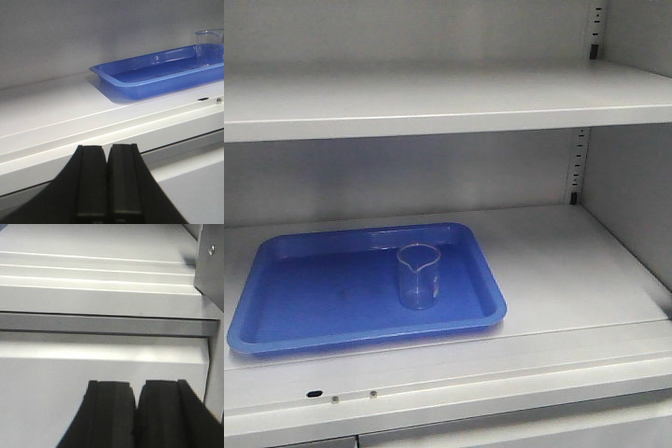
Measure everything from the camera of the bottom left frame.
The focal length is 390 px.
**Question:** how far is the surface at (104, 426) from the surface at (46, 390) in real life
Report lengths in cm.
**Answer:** The Euclidean distance from the surface at (46, 390) to the surface at (104, 426) measures 30.1cm.

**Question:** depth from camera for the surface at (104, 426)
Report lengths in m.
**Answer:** The surface at (104, 426) is at a depth of 0.092m.

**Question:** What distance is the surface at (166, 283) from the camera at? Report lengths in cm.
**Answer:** The range from the camera to the surface at (166, 283) is 36.5cm.

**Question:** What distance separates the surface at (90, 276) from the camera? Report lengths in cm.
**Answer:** The estimated depth of the surface at (90, 276) from the camera is 36.9cm.

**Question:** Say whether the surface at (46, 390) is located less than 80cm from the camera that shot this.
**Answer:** yes

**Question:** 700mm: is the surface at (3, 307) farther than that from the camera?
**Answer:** no

